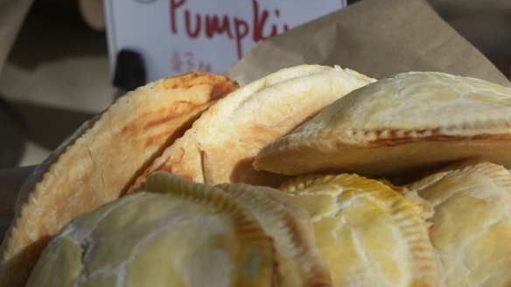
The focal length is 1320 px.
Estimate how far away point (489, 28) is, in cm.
58.0
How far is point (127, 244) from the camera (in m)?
0.416
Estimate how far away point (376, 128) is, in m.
0.425
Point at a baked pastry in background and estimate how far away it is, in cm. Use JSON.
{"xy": [440, 132], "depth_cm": 41.9}
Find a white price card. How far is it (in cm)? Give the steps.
Position in the image: (202, 3)
Endpoints: (106, 3), (344, 3)
Apparent size = 344 - 106 = 238 px
True size ~ 10.2 cm
Distance from the camera = focal length * true size / apparent size = 1320 * 10.2 / 238 = 56.6 cm
